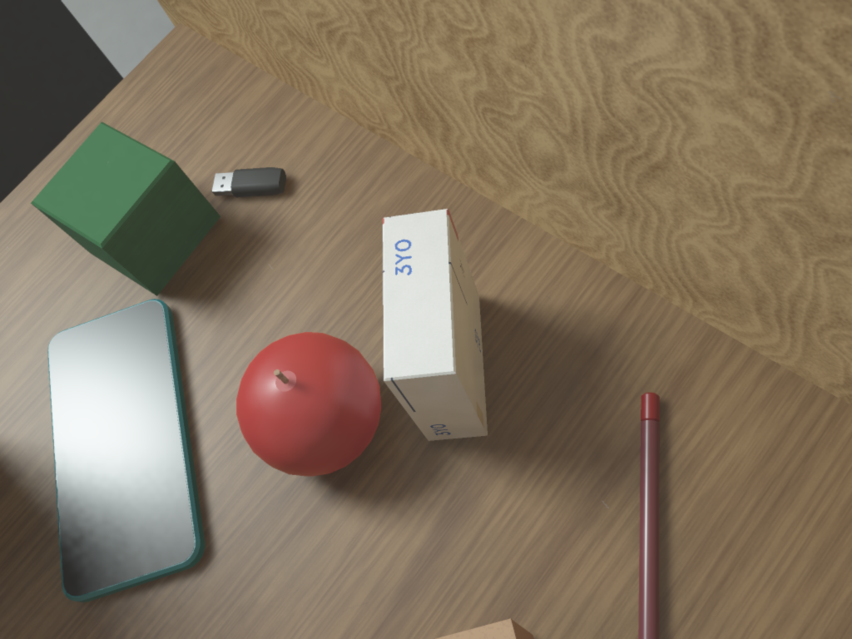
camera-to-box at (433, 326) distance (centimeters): 31
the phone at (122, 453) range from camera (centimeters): 40
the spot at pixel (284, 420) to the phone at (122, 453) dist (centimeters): 11
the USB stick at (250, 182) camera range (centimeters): 45
